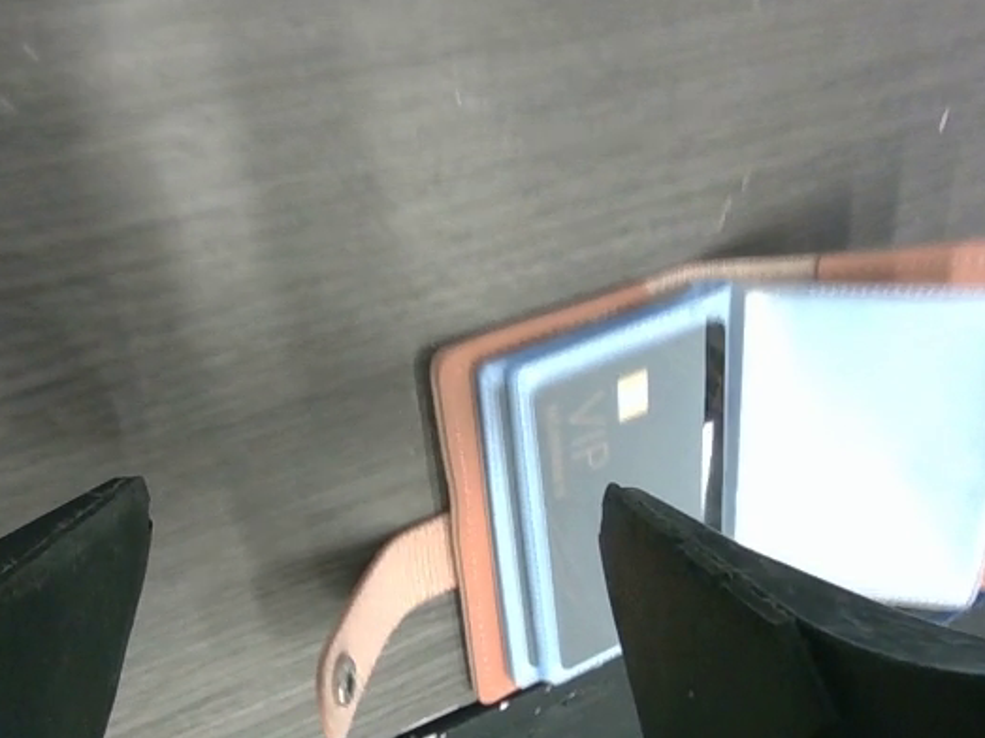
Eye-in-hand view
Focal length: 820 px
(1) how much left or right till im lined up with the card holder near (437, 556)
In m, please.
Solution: right: 0.016
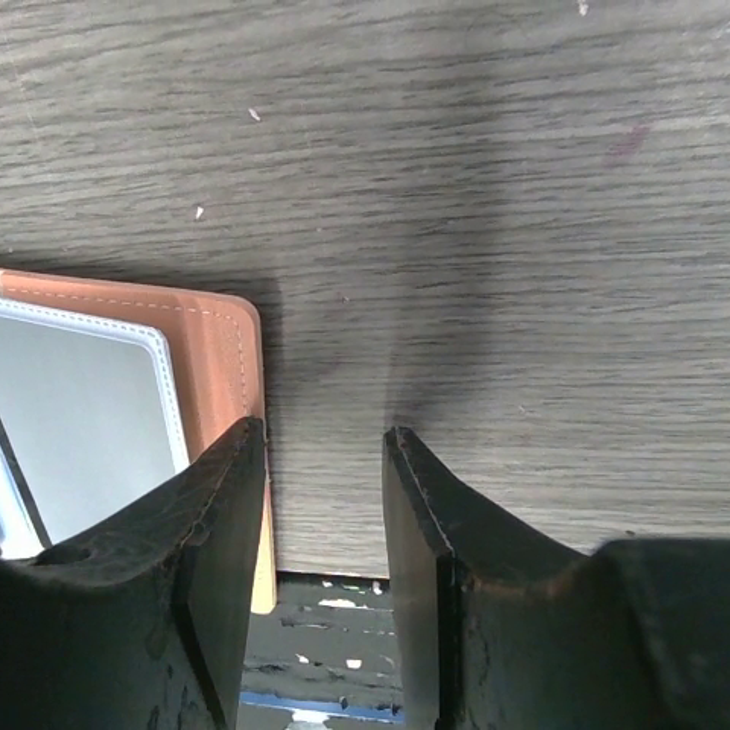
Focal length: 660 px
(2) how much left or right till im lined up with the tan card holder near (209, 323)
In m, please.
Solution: left: 0.024
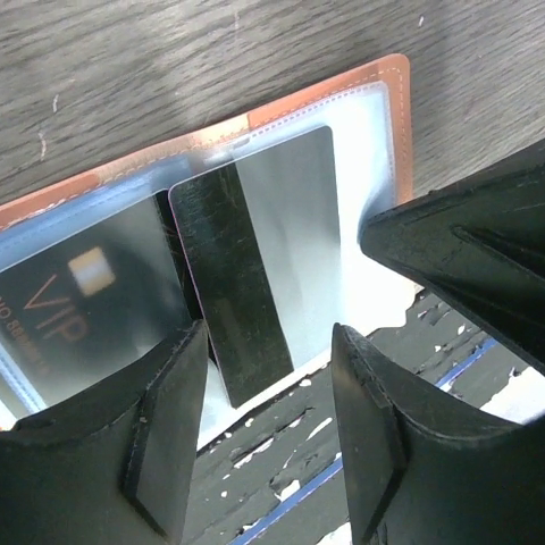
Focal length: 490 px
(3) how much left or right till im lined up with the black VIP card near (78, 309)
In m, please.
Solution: left: 0.050
